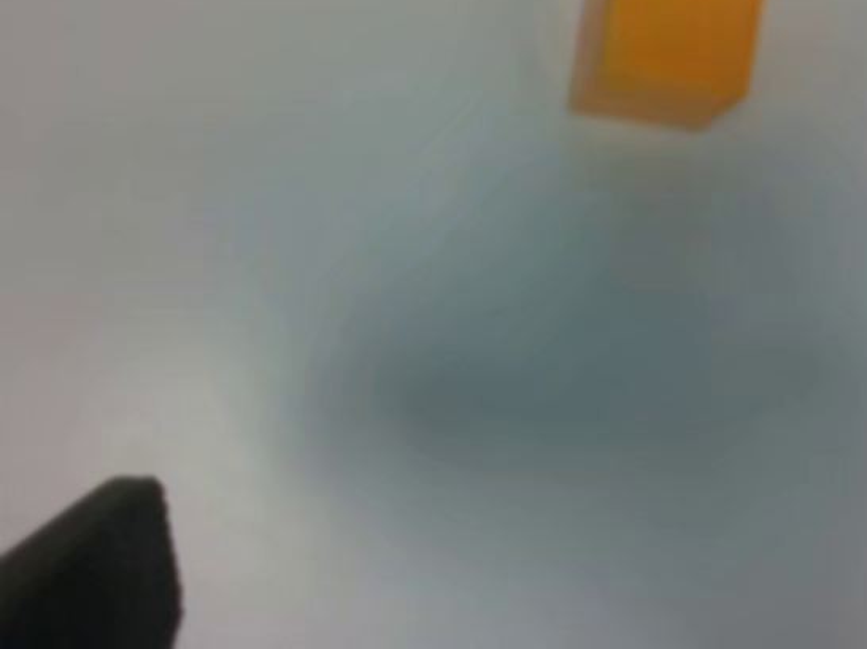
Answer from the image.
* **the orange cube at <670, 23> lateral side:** right
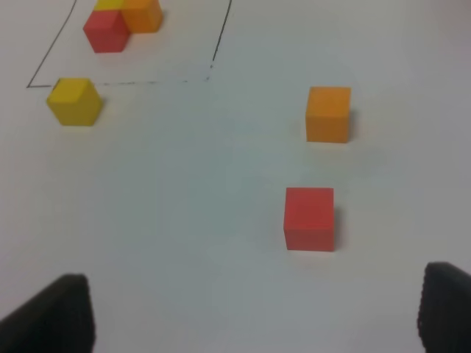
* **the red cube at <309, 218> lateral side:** right
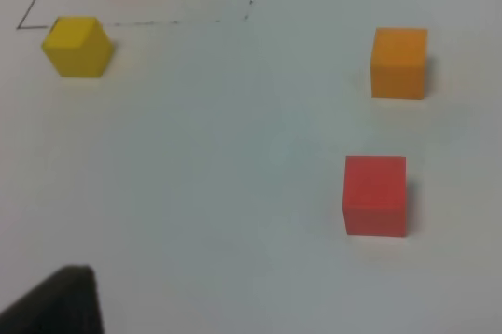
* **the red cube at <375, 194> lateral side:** right
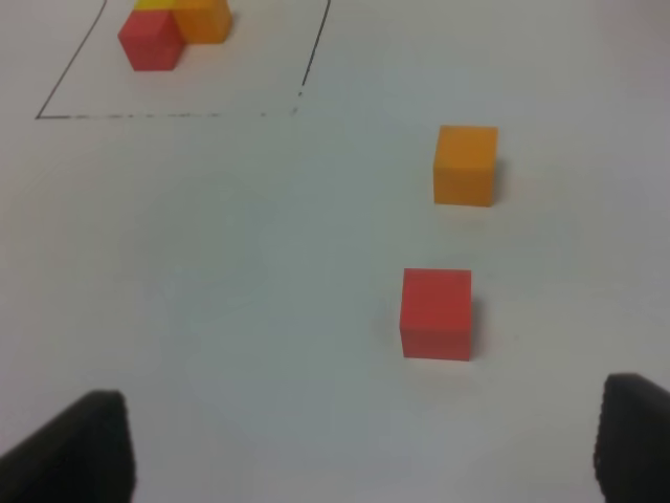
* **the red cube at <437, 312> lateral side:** right
